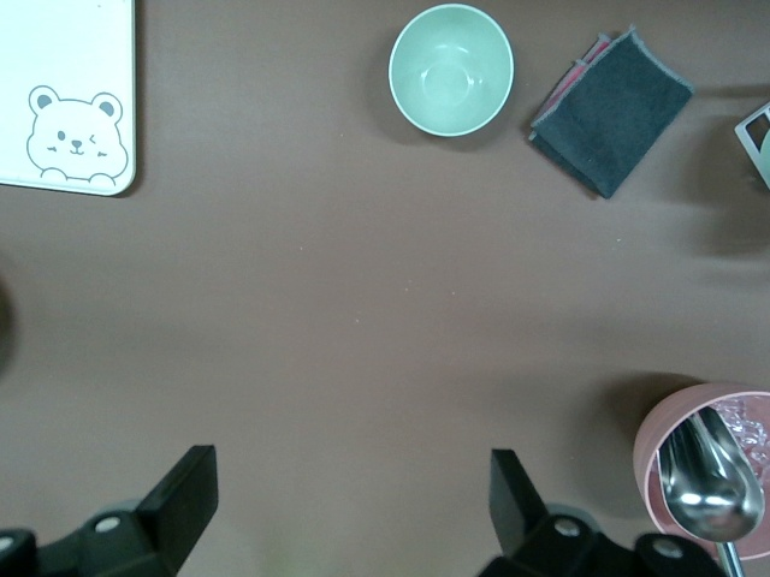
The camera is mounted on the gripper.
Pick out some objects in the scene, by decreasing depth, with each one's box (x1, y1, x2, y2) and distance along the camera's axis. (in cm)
1. metal spoon: [658, 408, 765, 577], 51.7 cm
2. white bear cutting board: [0, 0, 136, 196], 50.9 cm
3. pink cup: [633, 382, 770, 560], 49.0 cm
4. dark green cloth: [531, 29, 693, 198], 48.5 cm
5. mint green bowl: [389, 4, 514, 137], 48.2 cm

